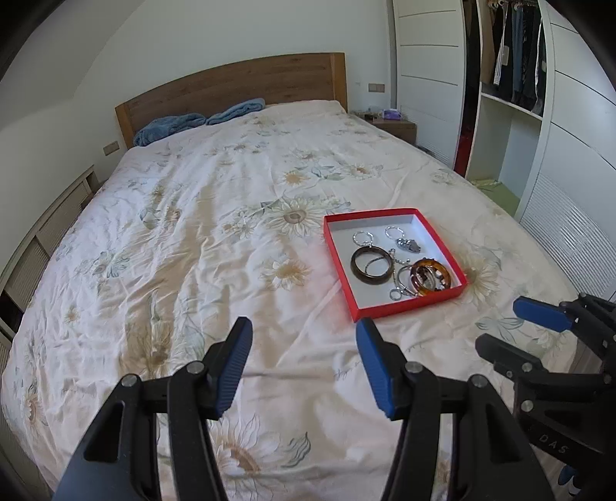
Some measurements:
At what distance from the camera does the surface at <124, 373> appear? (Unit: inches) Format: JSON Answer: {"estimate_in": 10.0}
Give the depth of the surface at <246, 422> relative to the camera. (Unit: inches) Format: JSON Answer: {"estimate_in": 8.9}
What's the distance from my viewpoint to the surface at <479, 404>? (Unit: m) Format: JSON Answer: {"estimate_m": 0.053}
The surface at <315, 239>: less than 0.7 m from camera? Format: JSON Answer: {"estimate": true}
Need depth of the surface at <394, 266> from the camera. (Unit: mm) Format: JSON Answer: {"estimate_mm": 394}
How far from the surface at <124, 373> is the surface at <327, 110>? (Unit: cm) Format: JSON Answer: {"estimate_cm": 158.7}
